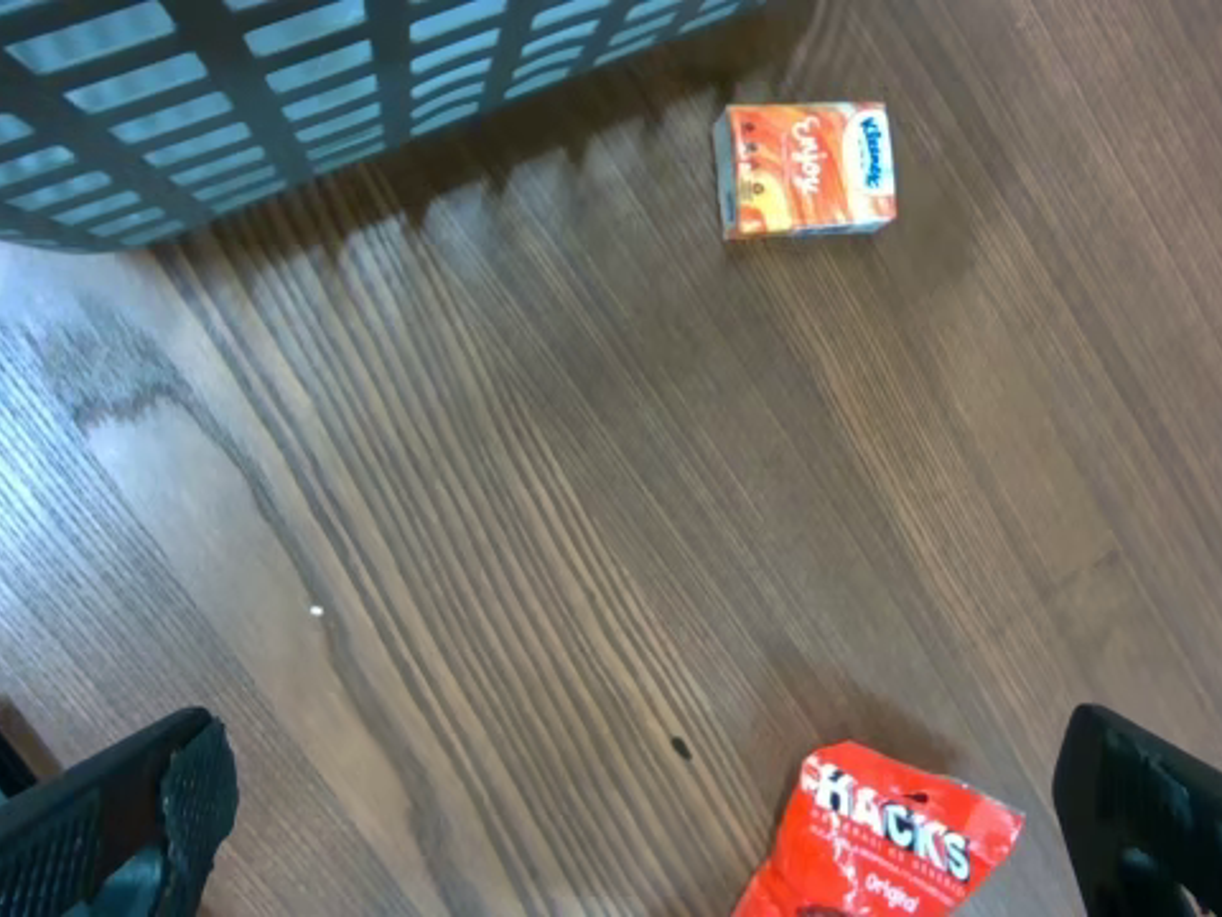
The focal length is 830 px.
How wide do my fingers need to spread to hold the small orange box?
Answer:
I'd put it at 5.2 centimeters.
From where this photo was taken, how far away is the small orange box?
Answer:
Roughly 34.6 centimeters from the viewpoint.
The small orange box, length end to end?
Answer:
About 7.6 centimeters, I think.
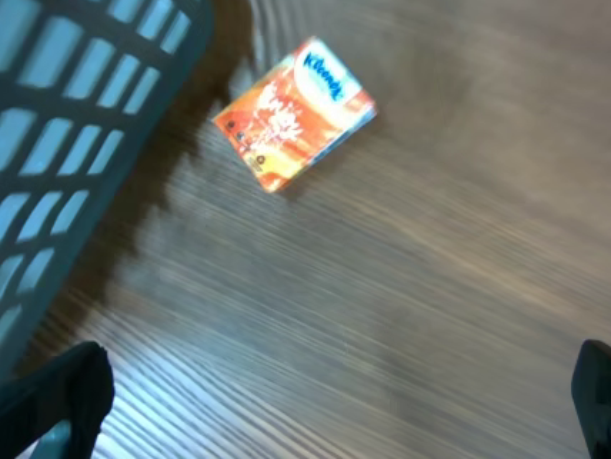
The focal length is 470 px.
From where this photo was taken, how far away is the small orange box?
Answer:
Roughly 24.5 centimeters from the viewpoint.
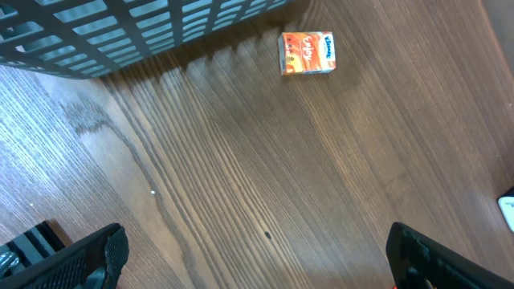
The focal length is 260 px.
From where this photo was taken, how far away is the small orange box?
Answer:
Roughly 34.5 centimeters from the viewpoint.
